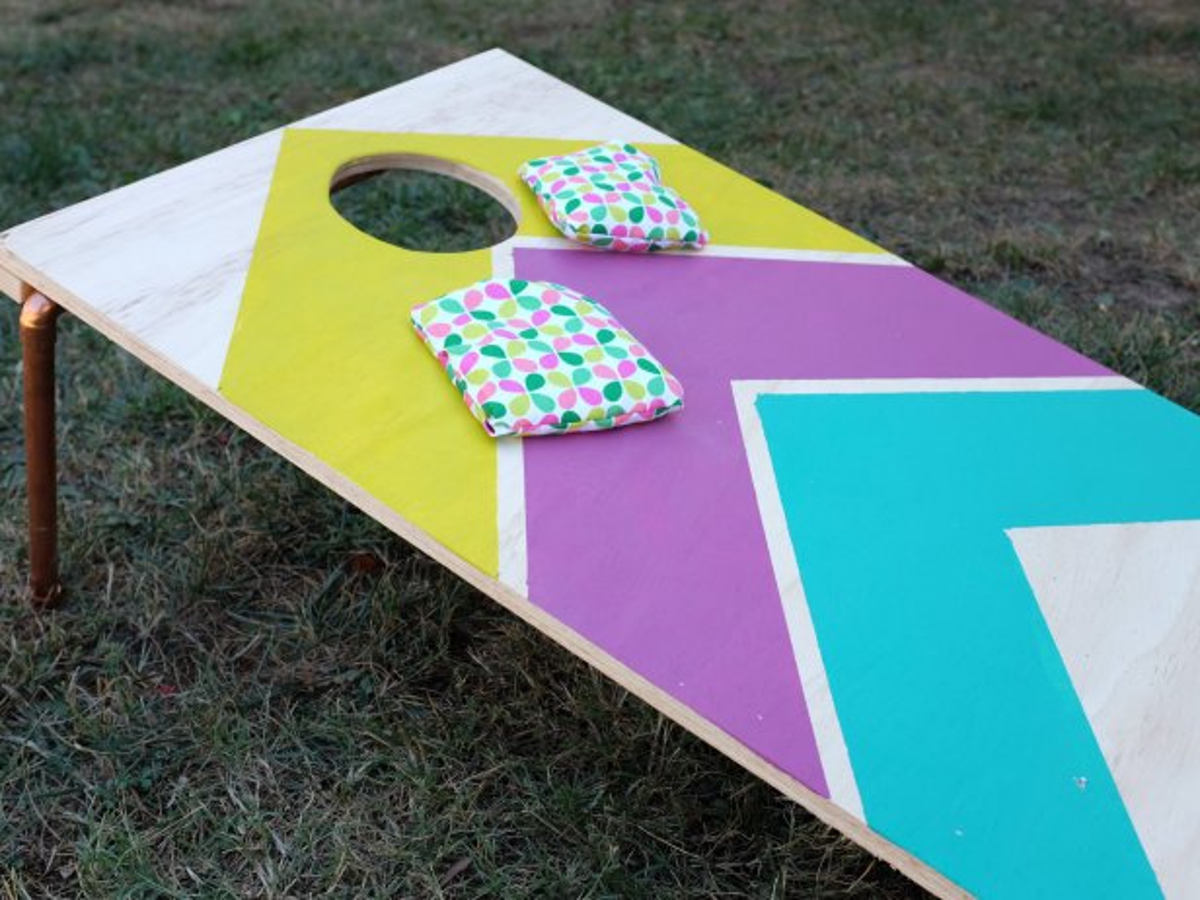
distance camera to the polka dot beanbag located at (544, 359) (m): 1.3
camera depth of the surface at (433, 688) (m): 1.4
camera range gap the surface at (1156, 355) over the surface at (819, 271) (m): 0.4
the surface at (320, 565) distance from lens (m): 1.5
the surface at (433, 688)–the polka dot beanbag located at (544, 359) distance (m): 0.3
